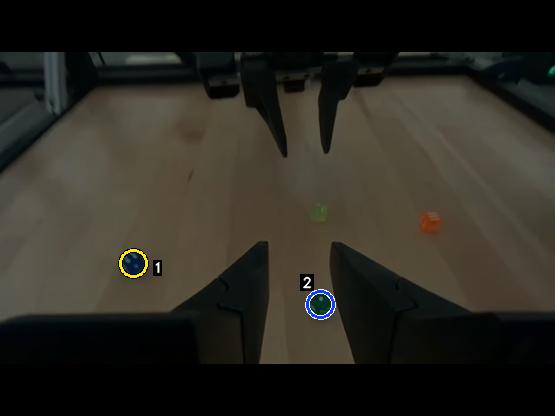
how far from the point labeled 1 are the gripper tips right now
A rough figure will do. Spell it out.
one hundred seventy-seven millimetres
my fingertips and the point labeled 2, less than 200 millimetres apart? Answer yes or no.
yes
